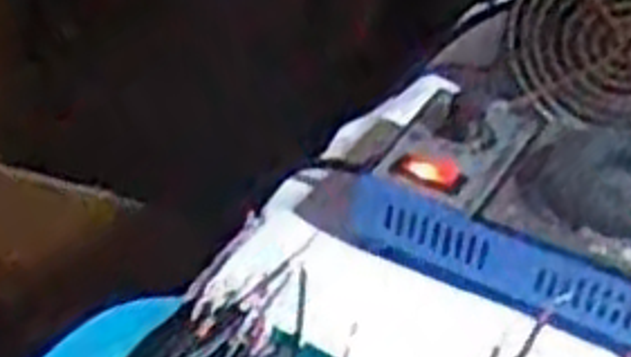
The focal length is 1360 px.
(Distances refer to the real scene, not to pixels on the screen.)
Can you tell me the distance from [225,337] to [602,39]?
0.264m

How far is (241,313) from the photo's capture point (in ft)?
1.755

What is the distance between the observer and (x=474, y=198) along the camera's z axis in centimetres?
60.1

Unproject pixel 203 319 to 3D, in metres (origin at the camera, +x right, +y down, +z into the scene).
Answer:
(-0.044, 0.056, 0.537)

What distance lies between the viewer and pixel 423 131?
63.5 cm

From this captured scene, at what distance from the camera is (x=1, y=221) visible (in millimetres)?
1087

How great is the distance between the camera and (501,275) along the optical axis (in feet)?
1.949

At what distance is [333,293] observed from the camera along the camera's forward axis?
557 millimetres

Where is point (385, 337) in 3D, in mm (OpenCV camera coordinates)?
(28, 66, 569)

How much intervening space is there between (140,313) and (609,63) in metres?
0.276

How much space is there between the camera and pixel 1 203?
1082 mm

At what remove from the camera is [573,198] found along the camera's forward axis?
1.960ft

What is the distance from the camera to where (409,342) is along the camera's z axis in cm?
57.9

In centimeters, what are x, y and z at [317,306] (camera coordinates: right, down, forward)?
(0.1, 5.1, 54.5)
